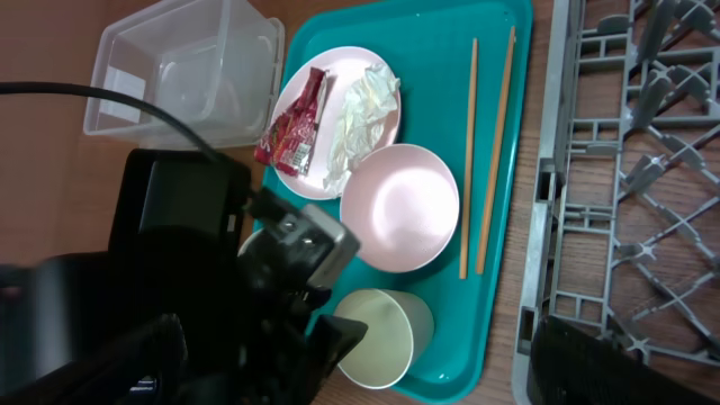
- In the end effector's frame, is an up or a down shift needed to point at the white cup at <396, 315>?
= down
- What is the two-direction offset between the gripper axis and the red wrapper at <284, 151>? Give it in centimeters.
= left: 9.3 / down: 6.1
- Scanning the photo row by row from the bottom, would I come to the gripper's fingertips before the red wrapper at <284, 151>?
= yes
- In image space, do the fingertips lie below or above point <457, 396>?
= above
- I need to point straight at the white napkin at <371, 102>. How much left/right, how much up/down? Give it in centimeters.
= right: 1.3 / up: 0.5
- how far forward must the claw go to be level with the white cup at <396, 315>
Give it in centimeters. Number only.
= 16.1
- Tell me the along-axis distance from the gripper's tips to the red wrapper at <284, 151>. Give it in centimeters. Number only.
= 36.6
